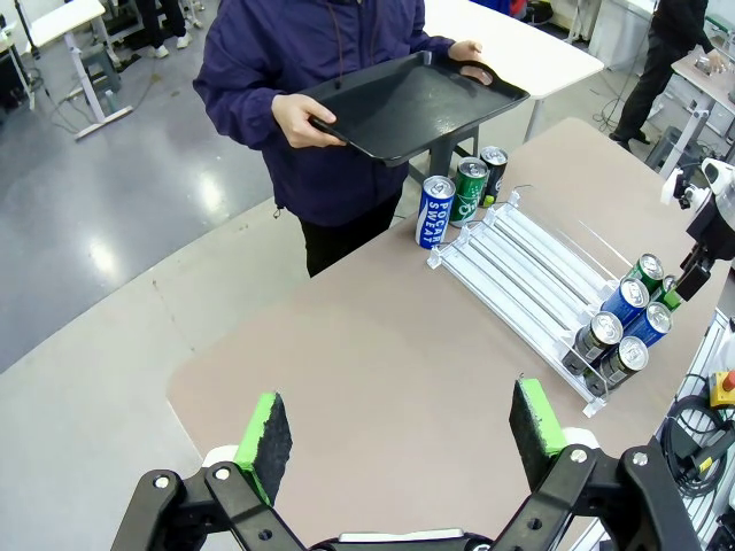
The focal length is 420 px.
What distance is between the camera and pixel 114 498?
1.191m

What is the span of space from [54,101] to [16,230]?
164.3cm

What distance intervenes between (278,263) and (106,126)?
1.882 meters

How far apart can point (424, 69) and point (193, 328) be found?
1.321m

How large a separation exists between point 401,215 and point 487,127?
98.8cm

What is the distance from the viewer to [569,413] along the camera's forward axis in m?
0.567

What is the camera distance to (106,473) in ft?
4.070

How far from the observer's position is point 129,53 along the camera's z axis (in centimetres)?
307.2

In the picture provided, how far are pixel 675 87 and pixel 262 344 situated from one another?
4540 millimetres

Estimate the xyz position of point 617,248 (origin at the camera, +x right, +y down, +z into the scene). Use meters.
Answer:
(0.514, -0.065, 0.747)

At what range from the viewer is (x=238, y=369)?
60.7 cm

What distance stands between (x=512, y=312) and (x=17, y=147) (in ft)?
12.083

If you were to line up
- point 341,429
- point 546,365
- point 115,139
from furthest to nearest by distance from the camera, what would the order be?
1. point 115,139
2. point 546,365
3. point 341,429

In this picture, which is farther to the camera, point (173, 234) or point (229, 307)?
point (173, 234)

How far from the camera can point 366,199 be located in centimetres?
92.6

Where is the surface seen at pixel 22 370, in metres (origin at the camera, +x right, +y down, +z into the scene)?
(-1.608, 0.422, 1.433)

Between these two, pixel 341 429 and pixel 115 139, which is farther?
pixel 115 139

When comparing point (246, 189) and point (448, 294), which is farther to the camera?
point (246, 189)

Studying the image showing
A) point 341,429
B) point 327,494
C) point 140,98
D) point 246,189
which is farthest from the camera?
point 140,98

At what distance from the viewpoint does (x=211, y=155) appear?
2179mm

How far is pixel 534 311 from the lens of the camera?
2.161 feet

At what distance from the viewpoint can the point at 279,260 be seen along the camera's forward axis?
5.866 feet

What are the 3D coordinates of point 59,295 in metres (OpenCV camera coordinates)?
(-1.517, 0.077, 1.662)
